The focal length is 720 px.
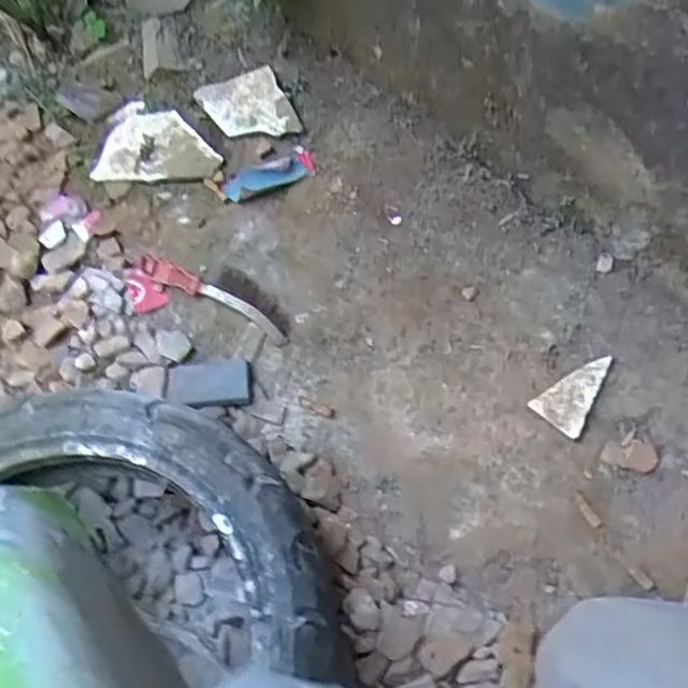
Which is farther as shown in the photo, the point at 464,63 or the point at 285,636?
the point at 464,63

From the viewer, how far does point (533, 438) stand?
75.2cm

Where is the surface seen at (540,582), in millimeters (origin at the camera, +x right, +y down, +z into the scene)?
(194, 235, 707)

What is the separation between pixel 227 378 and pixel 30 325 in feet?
0.939

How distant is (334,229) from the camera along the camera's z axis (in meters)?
0.896

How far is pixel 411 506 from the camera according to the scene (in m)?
0.754

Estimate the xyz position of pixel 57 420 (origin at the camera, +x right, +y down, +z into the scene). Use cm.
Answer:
(-26.6, 7.1, 66.5)

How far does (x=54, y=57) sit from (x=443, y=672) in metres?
1.047

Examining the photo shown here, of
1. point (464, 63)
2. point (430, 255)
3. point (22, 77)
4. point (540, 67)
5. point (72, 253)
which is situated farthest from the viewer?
point (22, 77)

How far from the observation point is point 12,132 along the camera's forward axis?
1.058m

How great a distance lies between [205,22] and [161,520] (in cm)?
72.4

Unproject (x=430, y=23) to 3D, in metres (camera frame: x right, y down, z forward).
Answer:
(0.094, -0.348, 0.777)

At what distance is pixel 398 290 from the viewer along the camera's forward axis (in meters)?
0.848

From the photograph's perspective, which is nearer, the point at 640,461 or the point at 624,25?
the point at 624,25

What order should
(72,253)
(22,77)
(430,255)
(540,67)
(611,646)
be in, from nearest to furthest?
(611,646)
(540,67)
(430,255)
(72,253)
(22,77)

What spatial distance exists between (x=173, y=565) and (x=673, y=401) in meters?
0.544

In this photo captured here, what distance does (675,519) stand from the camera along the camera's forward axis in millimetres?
707

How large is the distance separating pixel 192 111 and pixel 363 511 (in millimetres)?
616

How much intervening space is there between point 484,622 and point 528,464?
163 millimetres

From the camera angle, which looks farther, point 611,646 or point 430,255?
point 430,255

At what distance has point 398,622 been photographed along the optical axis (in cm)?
69.7

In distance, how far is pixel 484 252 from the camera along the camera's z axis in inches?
32.98

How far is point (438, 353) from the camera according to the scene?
82.1 cm
